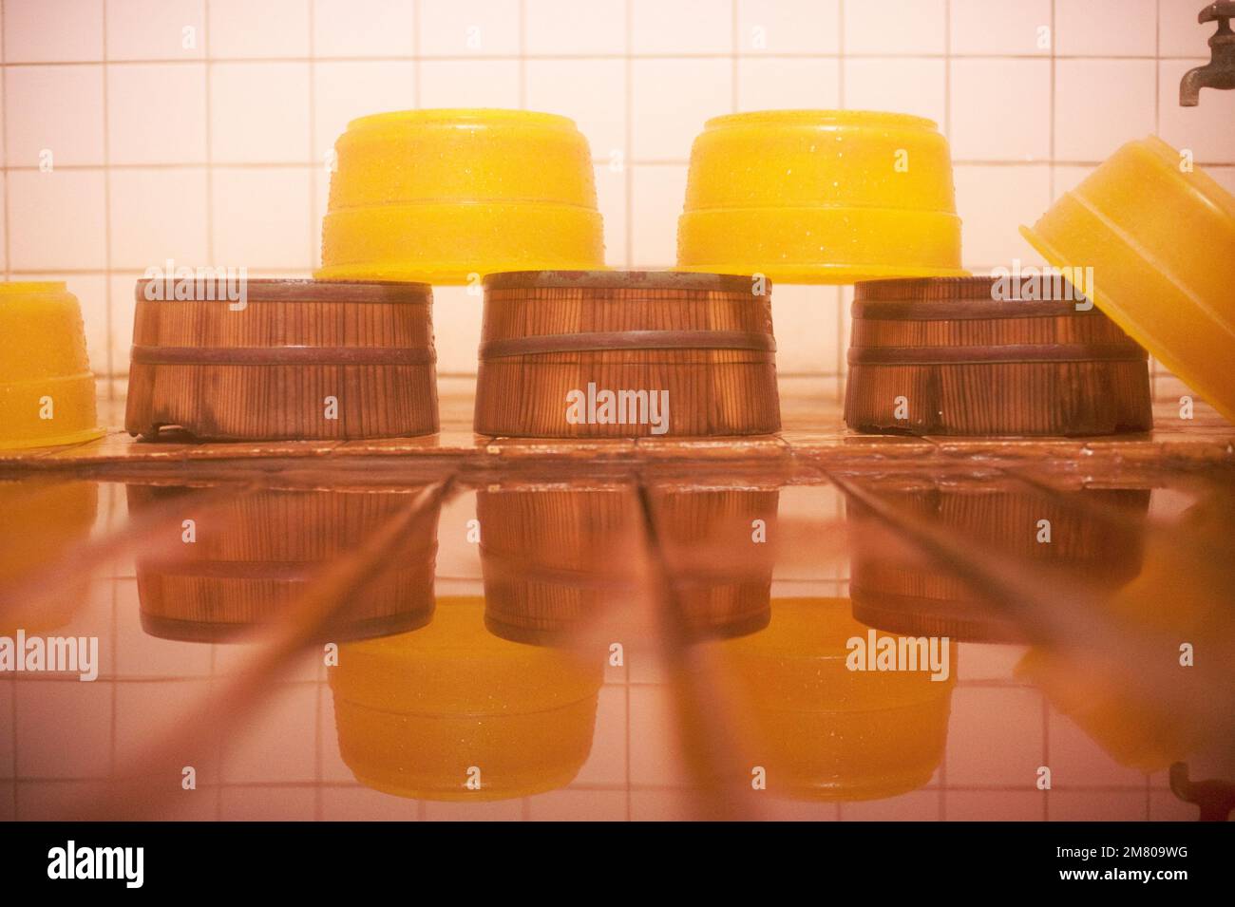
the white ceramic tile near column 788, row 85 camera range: 1.92 m.
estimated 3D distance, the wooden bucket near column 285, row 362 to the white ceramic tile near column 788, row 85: 0.68 m.
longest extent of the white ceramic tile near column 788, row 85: 0.10 m.
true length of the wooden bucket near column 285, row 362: 0.23 m.
